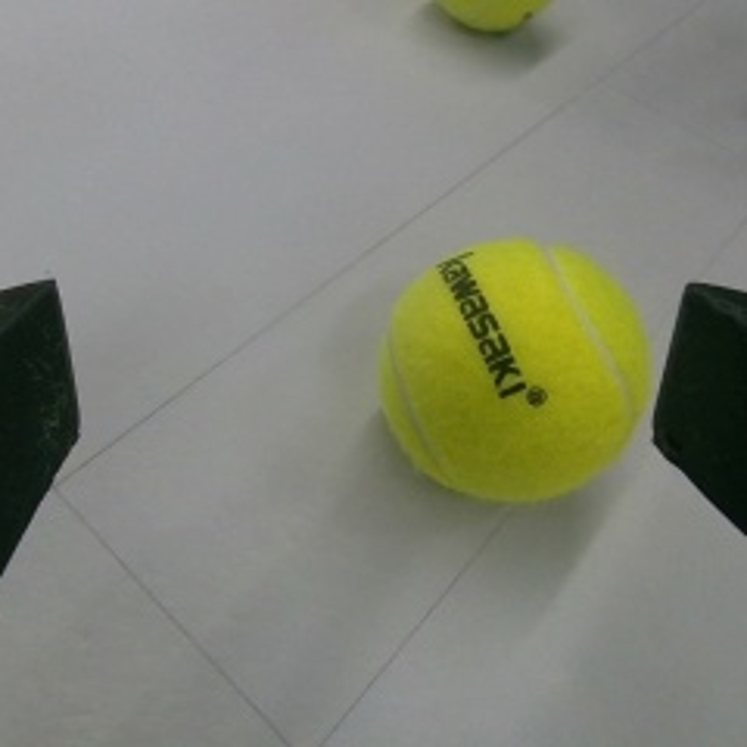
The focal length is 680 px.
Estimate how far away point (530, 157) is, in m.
0.282
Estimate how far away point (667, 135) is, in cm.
30.4
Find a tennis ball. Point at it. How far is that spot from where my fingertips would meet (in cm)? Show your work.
Where the fingertips would meet: at (353, 344), depth: about 10.8 cm
Tennis ball: at (515, 362), depth: about 14.5 cm
Ahead = object depth - fingertip depth = 14.5 - 10.8 = 3.7 cm
Right of the fingertips: about 3.6 cm
Down from the fingertips: about 0.2 cm
Total distance = sqrt(ahead^2 + right^2 + down^2) = sqrt(3.7^2 + 3.6^2 + 0.2^2) = 5.2 cm
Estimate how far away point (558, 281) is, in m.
0.151
